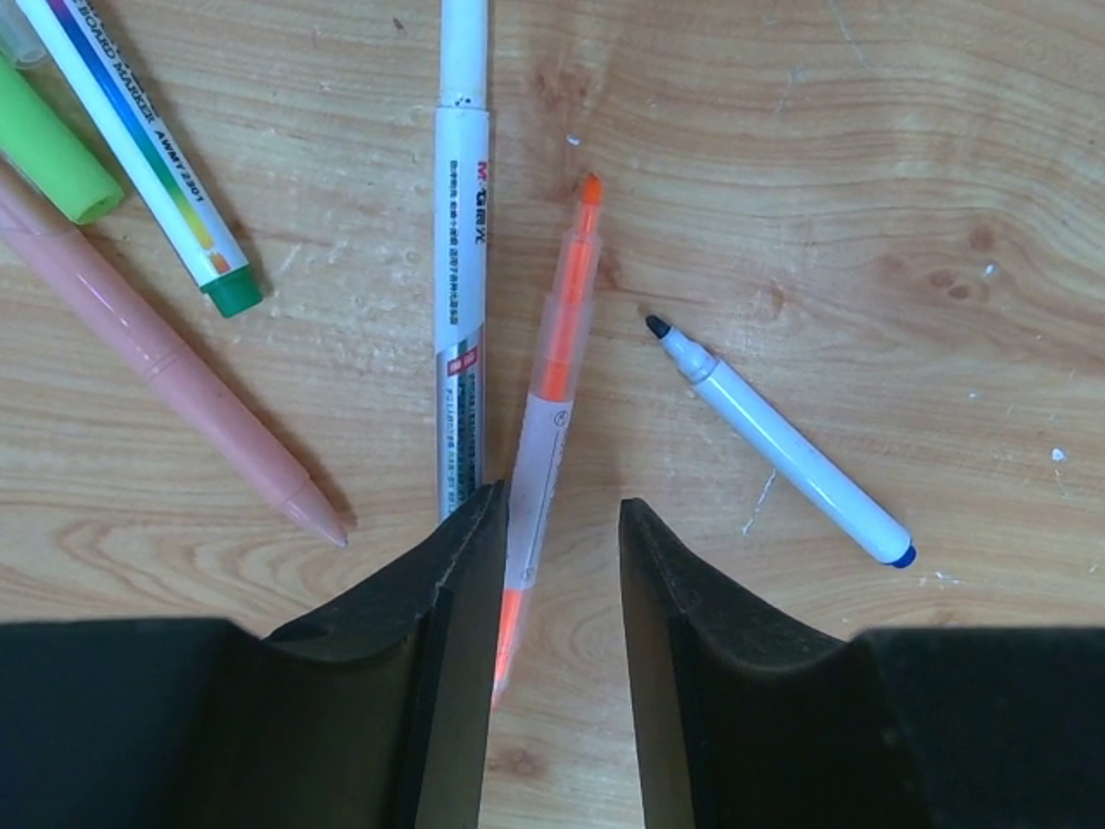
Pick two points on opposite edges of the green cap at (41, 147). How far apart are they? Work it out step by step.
Physical span ≈ 1.1 cm
Opposite edges: (19, 168), (65, 126)
Span in pixels = √((65 − 19)² + (168 − 126)²) = 62 px
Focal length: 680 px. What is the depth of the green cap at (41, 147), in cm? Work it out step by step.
Depth = focal length × physical span / span in pixels = 680 × 1.1 / 62 = 12.1 cm
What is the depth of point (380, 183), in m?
0.134
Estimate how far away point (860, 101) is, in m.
0.130
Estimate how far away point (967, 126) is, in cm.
13.2
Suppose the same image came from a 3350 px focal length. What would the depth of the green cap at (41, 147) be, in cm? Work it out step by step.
Depth = focal length × physical span / span in pixels = 3350 × 1.1 / 62 = 59.4 cm
